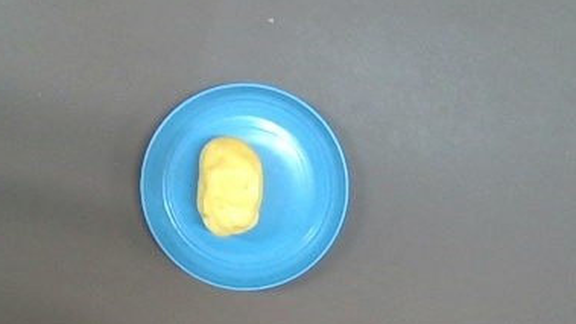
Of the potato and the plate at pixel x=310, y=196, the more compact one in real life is the potato.
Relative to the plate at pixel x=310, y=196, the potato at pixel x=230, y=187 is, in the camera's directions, 7.4 centimeters left, 0.5 centimeters up and 4.9 centimeters back.
